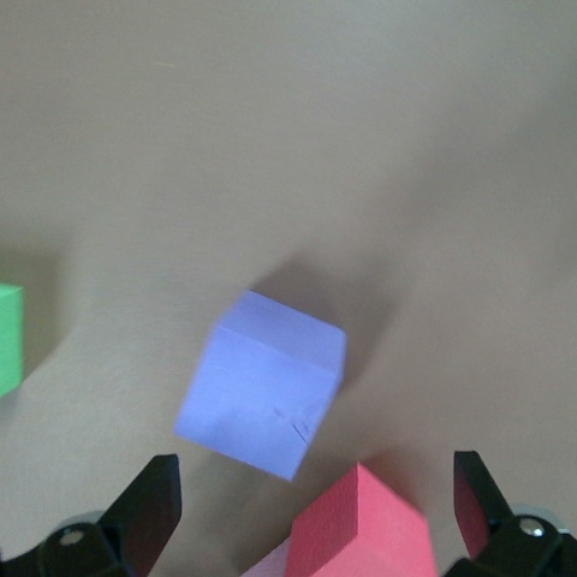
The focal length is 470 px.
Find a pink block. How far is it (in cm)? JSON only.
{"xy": [360, 531], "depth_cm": 22.9}
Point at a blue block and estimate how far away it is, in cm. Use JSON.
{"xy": [268, 373], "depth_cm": 20.7}
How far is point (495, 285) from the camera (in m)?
0.25
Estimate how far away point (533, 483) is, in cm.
28.6
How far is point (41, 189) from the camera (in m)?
0.24
